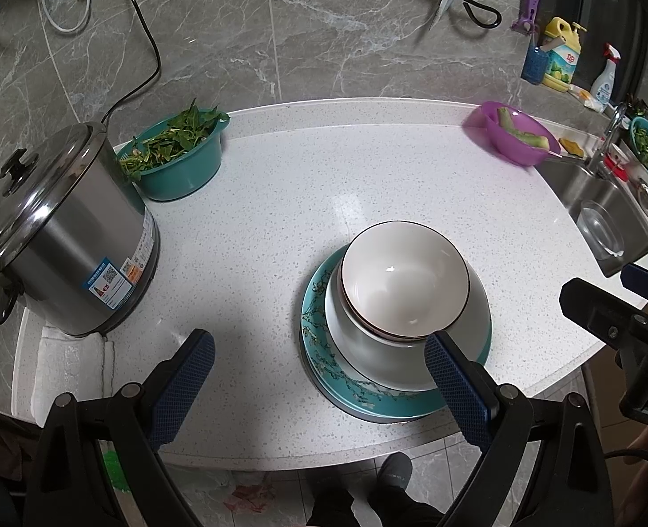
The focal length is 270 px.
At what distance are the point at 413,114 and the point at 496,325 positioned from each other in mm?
471

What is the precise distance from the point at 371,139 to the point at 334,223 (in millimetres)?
225

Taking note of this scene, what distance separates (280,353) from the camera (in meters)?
0.257

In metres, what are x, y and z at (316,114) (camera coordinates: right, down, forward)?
(-0.015, -0.302, 0.502)

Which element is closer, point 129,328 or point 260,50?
point 129,328

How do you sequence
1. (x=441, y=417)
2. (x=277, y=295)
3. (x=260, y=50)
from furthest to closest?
(x=260, y=50)
(x=277, y=295)
(x=441, y=417)

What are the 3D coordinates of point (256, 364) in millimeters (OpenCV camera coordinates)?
(-66, 99, 251)

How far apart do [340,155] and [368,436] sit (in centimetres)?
40.3

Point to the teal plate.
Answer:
(322, 354)

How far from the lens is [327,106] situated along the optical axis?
19.39 inches

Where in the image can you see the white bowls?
[405, 278]

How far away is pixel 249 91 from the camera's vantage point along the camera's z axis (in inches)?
18.75

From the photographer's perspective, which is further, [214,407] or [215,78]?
[215,78]

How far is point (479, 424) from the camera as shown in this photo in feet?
0.207

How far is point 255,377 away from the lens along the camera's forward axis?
0.243 meters

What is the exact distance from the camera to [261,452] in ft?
0.661

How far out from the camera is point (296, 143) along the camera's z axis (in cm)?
46.6

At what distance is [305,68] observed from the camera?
45.3 cm

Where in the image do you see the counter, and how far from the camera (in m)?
(327, 172), 0.408 m

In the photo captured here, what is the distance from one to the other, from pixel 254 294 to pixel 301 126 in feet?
1.254
